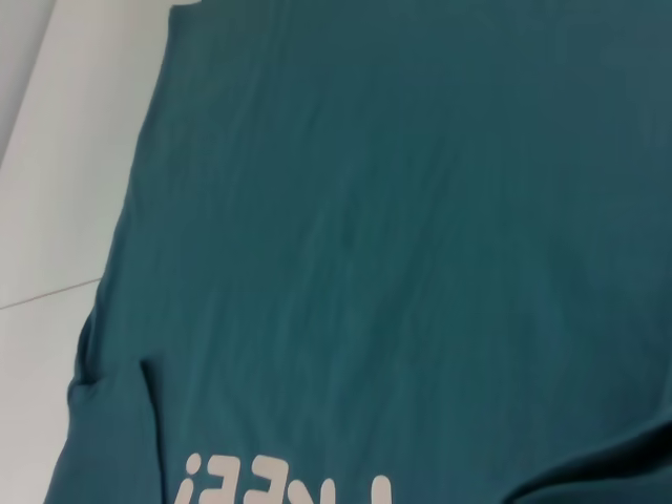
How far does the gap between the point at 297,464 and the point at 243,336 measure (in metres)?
0.105

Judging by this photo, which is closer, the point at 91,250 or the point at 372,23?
the point at 372,23

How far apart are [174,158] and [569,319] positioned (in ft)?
1.345

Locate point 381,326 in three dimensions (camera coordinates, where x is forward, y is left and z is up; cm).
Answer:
(37.3, -2.3, -4.2)

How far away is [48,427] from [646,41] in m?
0.534

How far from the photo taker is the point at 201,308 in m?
0.485

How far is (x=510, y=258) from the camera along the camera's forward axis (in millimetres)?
338

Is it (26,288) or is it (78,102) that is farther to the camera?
(78,102)

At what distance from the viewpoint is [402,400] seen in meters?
0.345

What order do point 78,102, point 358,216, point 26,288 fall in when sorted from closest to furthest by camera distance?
point 358,216 < point 26,288 < point 78,102

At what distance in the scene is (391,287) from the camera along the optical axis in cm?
38.0

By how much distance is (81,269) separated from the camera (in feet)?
2.055

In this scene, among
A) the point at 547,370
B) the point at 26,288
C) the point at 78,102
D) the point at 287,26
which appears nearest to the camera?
the point at 547,370

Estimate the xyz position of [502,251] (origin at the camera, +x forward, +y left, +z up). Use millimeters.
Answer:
(342, -86, 2)

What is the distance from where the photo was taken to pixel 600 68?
34.9cm

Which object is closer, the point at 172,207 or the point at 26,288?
the point at 172,207

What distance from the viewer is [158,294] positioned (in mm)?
527

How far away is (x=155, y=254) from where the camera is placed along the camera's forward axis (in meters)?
0.552

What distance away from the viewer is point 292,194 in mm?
469

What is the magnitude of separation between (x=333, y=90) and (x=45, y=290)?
37.7 cm

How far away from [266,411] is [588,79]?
0.895ft

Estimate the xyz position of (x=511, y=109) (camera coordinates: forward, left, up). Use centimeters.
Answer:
(37.5, -10.0, 8.5)

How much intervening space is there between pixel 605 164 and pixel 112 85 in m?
0.599
